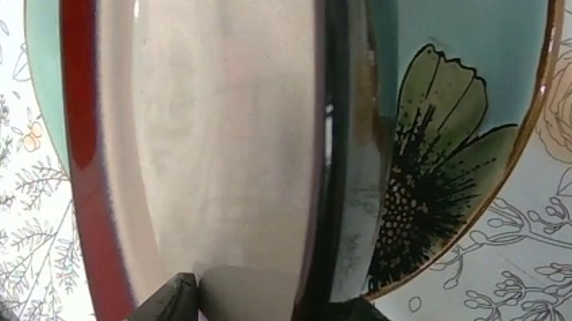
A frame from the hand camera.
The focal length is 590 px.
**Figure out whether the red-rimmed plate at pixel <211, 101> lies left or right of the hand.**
Going by the photo, left.

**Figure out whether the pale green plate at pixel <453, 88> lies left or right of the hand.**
Going by the photo, right.

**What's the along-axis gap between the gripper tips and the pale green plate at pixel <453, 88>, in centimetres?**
Looks like 4.0 cm.

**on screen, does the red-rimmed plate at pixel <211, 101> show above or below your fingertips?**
The red-rimmed plate at pixel <211, 101> appears above the fingertips in the picture.

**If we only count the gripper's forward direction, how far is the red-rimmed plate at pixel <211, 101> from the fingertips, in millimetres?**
Around 27 mm to go.

